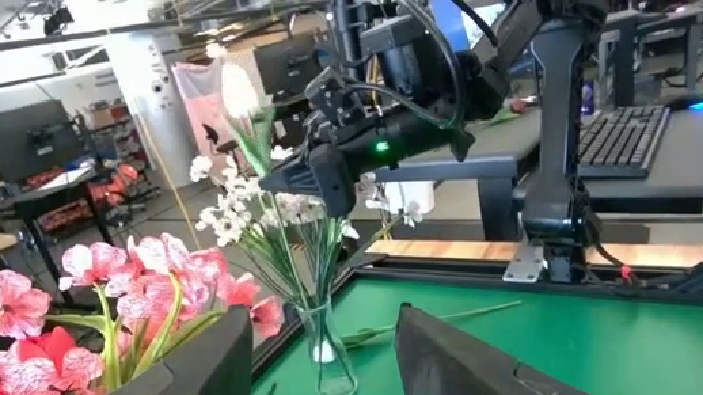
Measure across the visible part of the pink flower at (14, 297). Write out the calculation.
Physical size ≈ 3.2 cm
Endpoints: (9, 336), (18, 274)
Apparent size = √((18 - 9)² + (336 - 274)²) = 63 px
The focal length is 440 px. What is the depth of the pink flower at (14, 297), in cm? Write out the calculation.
Depth = focal length × physical size / apparent size = 440 × 3.2 / 63 = 22.3 cm
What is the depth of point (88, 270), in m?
0.206
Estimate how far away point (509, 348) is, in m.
0.588
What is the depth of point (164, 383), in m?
0.066
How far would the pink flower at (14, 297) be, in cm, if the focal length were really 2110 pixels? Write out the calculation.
Depth = focal length × physical size / apparent size = 2110 × 3.2 / 63 = 107.2 cm
